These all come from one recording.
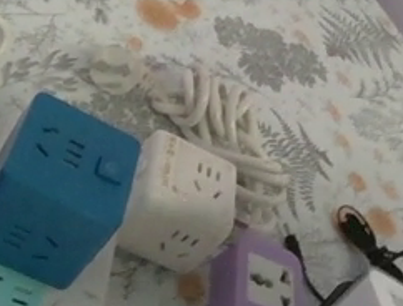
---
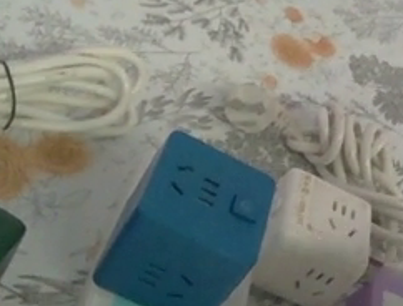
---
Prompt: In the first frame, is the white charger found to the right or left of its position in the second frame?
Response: left

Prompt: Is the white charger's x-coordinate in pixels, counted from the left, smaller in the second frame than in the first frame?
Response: no

